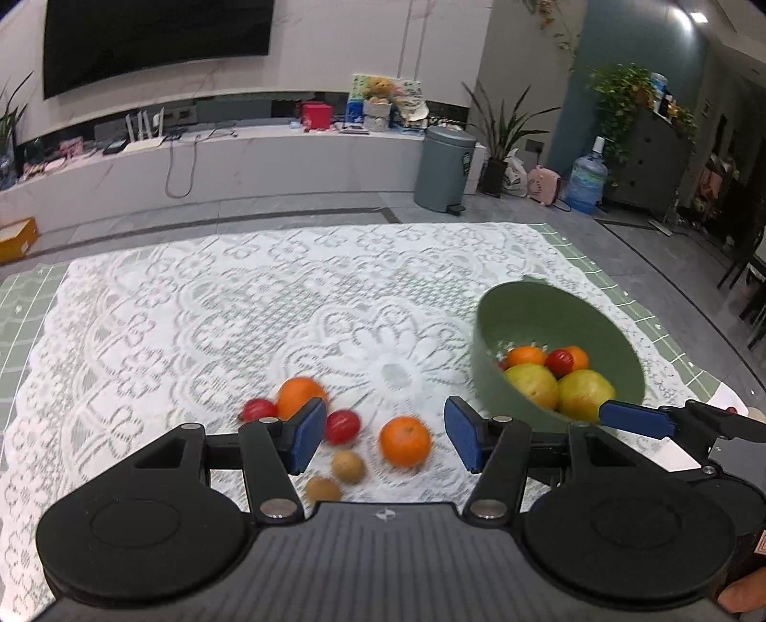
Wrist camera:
Input: To get the grey bin at (448, 149) over to the red fruit at (344, 424), would it have to move closer to the camera or farther from the camera?
Output: closer
Input: If the orange at (405, 439) stays put, which way does the green bowl at (522, 312) go to reach it, right or left?
Output: left
Input: Is the orange at (405, 439) narrower than a width of 8.2 centimeters? (yes/no)
Output: yes
Input: To bring the green bowl at (522, 312) to the red fruit at (344, 424), should the robot move it toward the left or the right side of the image?
Output: left
Input: Camera-relative depth: does the orange at (405, 439) move closer or farther to get to the green bowl at (522, 312)?
Output: farther
Input: Toward the grey bin at (448, 149) in the image: is the green bowl at (522, 312) moved up or down?
Output: up
